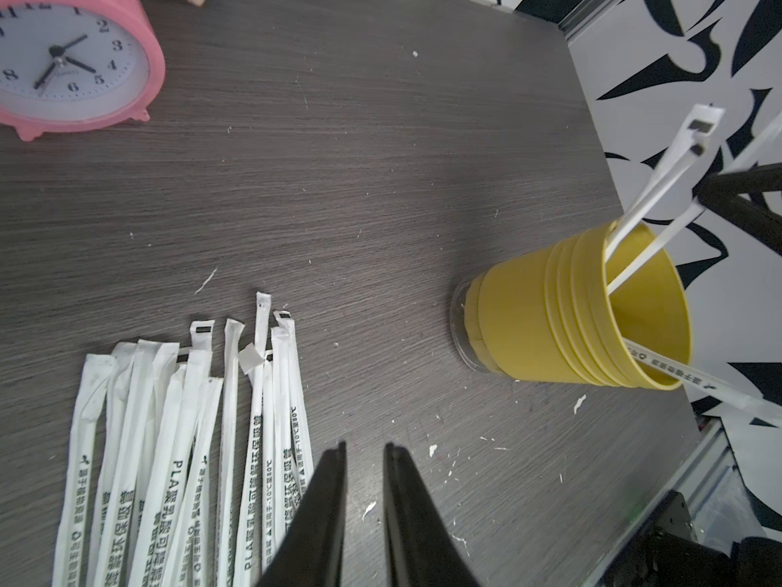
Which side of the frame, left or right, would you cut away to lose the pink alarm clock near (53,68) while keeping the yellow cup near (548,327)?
Left.

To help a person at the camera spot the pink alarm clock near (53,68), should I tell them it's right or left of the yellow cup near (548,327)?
Left.

